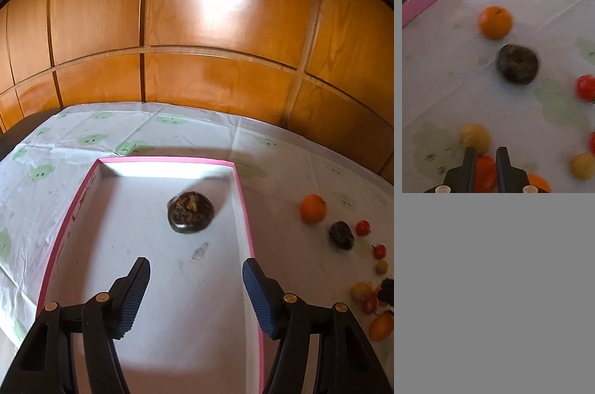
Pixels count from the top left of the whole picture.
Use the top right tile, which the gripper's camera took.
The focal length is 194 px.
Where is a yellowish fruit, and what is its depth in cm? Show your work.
Position in the image: (475, 138)
Endpoints: (461, 131), (490, 145)
Span in the image = √((490 − 461)² + (145 − 131)²) = 32 px
Actual span ≈ 2.5 cm
Distance from the camera = focal length × actual span / span in the image = 194 × 2.5 / 32 = 15.2 cm
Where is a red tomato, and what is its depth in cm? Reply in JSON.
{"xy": [485, 174], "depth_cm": 12.9}
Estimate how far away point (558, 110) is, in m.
0.178
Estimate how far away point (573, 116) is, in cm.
17.5
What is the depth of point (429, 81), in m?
0.192
